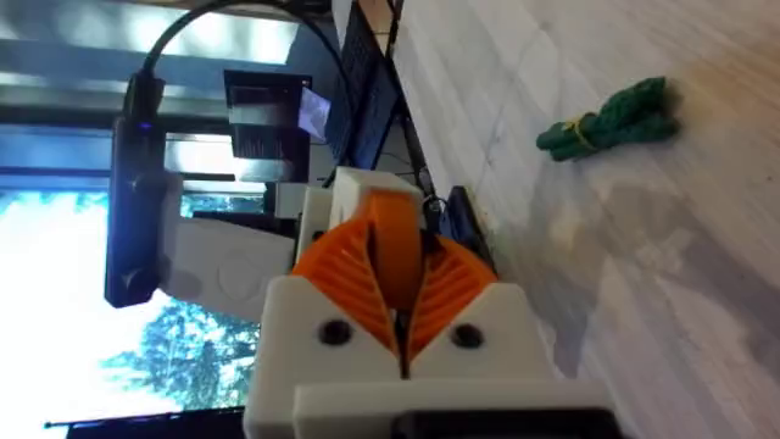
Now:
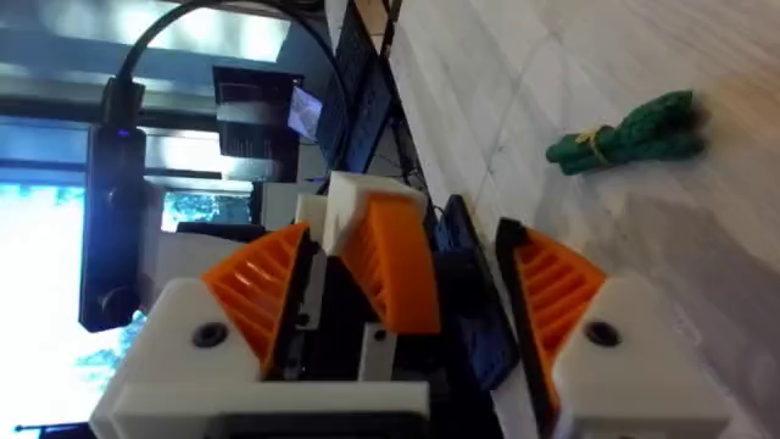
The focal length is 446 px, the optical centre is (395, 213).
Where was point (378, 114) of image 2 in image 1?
[384, 111]
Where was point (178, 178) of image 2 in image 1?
[193, 181]
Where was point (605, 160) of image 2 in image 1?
[590, 145]
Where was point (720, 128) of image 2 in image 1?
[692, 111]
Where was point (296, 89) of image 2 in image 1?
[306, 90]
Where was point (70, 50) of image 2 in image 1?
[86, 60]
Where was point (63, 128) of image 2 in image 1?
[83, 136]
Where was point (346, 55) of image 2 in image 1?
[352, 55]
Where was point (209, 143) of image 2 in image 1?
[222, 146]
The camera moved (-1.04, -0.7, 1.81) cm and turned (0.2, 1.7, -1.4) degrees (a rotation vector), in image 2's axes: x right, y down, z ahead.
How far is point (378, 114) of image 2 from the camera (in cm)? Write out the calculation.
In image 1: (384, 111)
Lens distortion: small
With the camera's turn undone = (384, 111) rotated by (-0.2, -1.7, 1.4) degrees = (373, 112)
Shift in x = 373 - 378 = -5 px, too small to triangulate
Depth ≈ 93.2 cm
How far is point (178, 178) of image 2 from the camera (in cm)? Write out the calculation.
In image 1: (193, 181)
Lens distortion: small
With the camera's turn undone = (193, 181) rotated by (-0.2, -1.7, 1.4) degrees = (178, 177)
Shift in y = 177 - 178 = -1 px, too small to triangulate
Depth ≈ 362.5 cm
